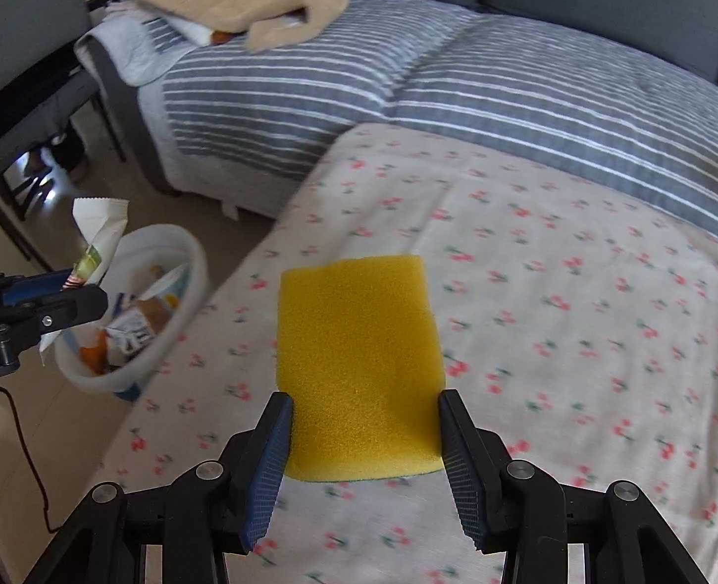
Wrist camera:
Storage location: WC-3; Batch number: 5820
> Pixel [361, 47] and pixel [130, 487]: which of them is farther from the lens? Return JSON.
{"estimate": "pixel [361, 47]"}
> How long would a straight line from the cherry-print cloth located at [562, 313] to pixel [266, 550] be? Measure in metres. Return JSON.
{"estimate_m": 0.243}
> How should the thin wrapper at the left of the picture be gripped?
With a light pinch
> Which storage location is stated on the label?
WC-3
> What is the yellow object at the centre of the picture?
A sponge
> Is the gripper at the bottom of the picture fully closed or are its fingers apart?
Its fingers are apart
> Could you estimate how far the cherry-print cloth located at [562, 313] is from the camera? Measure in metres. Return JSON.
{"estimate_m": 0.205}
